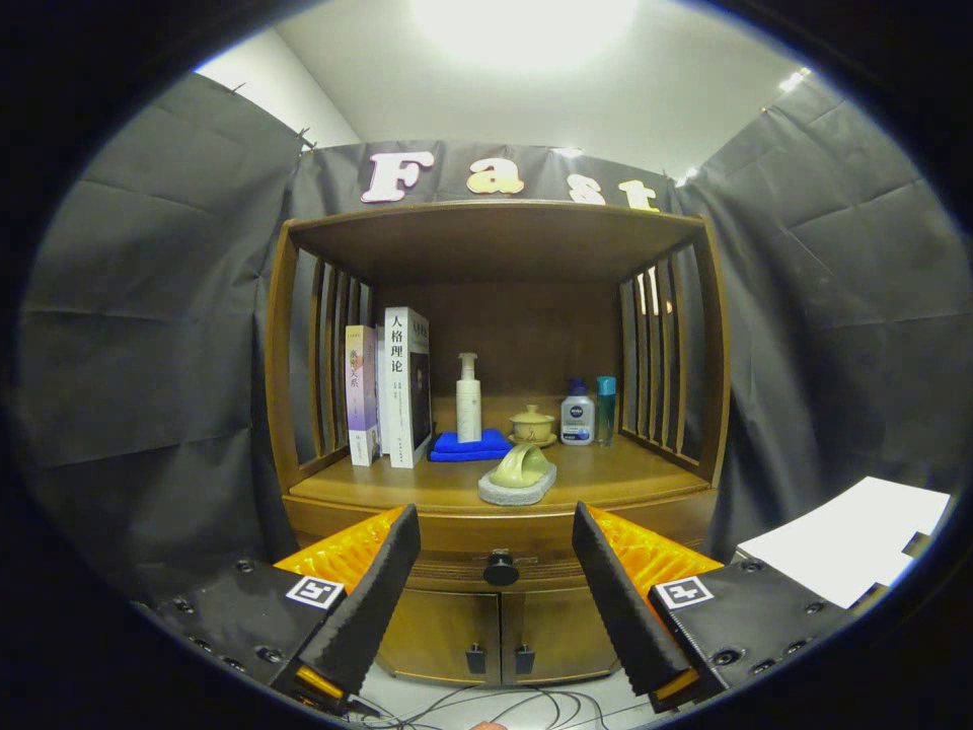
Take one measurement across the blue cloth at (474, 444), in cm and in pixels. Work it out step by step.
Actual span ≈ 12.3 cm
Edge pixels: (434, 447), (510, 443)
Span in pixels = √((510 − 434)² + (447 − 443)²) = 76 px
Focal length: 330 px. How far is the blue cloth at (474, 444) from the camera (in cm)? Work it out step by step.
Depth = focal length × actual span / span in pixels = 330 × 12.3 / 76 = 53.4 cm
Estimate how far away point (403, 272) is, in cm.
56.5
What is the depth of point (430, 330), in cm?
67.3
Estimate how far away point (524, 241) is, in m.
0.442
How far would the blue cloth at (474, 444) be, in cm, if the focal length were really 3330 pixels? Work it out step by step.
Depth = focal length × actual span / span in pixels = 3330 × 12.3 / 76 = 538.9 cm
